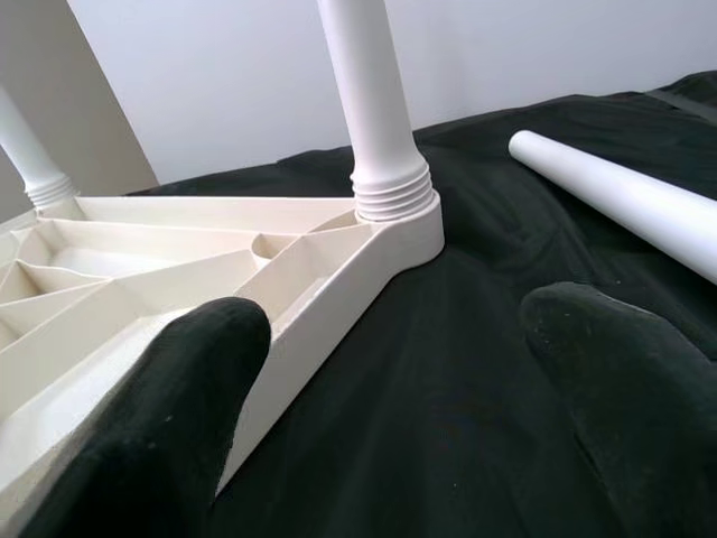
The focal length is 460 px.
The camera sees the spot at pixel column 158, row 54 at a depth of 52 centimetres.
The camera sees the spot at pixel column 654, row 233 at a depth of 24 centimetres.
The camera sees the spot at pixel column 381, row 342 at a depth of 25 centimetres.
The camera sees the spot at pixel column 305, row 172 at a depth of 54 centimetres.
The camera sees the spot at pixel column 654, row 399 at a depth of 6 centimetres.
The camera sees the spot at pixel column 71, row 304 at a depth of 29 centimetres.
